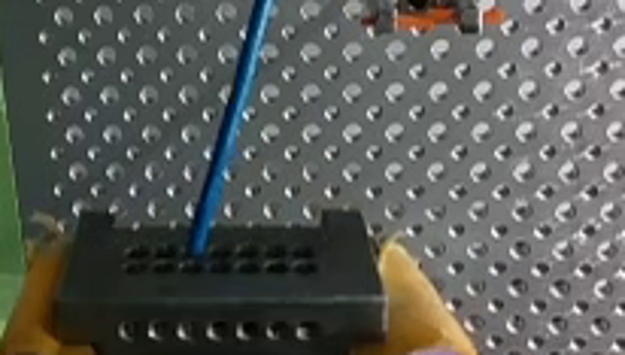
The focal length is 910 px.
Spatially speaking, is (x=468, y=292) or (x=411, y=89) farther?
(x=468, y=292)

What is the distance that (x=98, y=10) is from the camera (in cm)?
43.1

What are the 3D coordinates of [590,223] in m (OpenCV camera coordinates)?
(0.133, 0.022, 0.462)

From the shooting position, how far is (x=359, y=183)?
45.7cm

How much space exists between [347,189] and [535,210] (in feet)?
0.296

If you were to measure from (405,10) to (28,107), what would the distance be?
227 millimetres

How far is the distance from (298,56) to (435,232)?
111 mm

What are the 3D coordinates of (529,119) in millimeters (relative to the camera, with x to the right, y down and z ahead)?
(101, -27, 445)

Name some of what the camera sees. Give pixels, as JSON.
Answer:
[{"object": "connector", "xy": [219, 271]}]

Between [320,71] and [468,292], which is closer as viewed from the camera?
[320,71]

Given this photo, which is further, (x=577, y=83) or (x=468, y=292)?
(x=468, y=292)

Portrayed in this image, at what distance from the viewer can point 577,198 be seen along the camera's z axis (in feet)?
1.499

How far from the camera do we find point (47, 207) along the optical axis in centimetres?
46.4

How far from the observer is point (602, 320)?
48.2 centimetres

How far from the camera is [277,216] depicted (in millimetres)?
464

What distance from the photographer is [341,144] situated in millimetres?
451

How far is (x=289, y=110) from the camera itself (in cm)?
44.9

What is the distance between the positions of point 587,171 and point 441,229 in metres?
0.072
